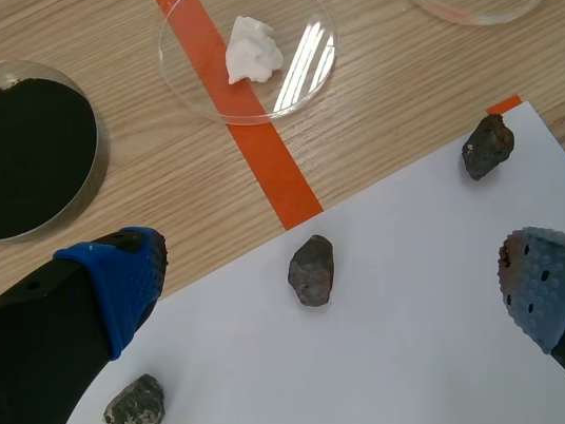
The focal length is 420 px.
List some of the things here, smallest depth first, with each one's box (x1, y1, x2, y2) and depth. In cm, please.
dark rock: [288, 235, 334, 307]; 16.1 cm
dark rock: [462, 114, 514, 180]; 18.0 cm
white chunk: [226, 16, 284, 84]; 19.5 cm
orange tape strip: [487, 95, 522, 114]; 20.5 cm

